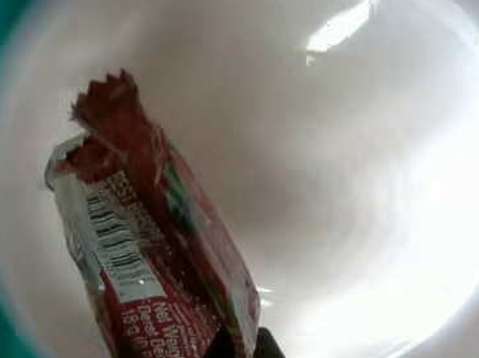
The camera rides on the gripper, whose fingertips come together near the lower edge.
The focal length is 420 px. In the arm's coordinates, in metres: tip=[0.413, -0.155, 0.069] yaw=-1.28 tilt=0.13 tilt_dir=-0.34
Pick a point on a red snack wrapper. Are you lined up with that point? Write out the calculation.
Red snack wrapper: pixel (170, 287)
Going straight down, the gripper lands at: (229, 228)
Gap right in the image: about -0.015 m
Gap up in the image: about 0.013 m (as if seen from straight overhead; perspective puts the point's pixel below the landing spot)
Image right, in the arm's axes = (cos(yaw), sin(yaw)) = (cos(-1.28), sin(-1.28)) = (0.287, -0.958)
Image up, in the arm's axes = (-sin(yaw), cos(yaw)) = (0.958, 0.287)
Move = gap right * image right + gap up * image up = -0.015 * (0.287, -0.958) + 0.013 * (0.958, 0.287) = (0.008, 0.018) m
New position = tip + move = (0.413, -0.155) + (0.008, 0.018) = (0.421, -0.137) m
Length of the move = sqrt(0.008^2 + 0.018^2) = 0.01970 m
Lined up (within 0.02 m)? 0.01970 < 0.02, so yes
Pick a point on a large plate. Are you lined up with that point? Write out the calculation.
Large plate: pixel (366, 96)
Going straight down, the gripper lands at: (229, 228)
Gap right in the image: about 0.045 m
Gap up in the image: about 0.048 m
Image right, in the arm's axes = (cos(yaw), sin(yaw)) = (cos(-1.28), sin(-1.28)) = (0.287, -0.958)
Image up, in the arm's axes = (-sin(yaw), cos(yaw)) = (0.958, 0.287)
Move = gap right * image right + gap up * image up = 0.045 * (0.287, -0.958) + 0.048 * (0.958, 0.287) = (0.059, -0.029) m
New position = tip + move = (0.413, -0.155) + (0.059, -0.029) = (0.472, -0.184) m
Length of the move = sqrt(0.059^2 + (-0.029)^2) = 0.066 m
Lined up (within 0.02 m)? 0.066 >= 0.02, so no
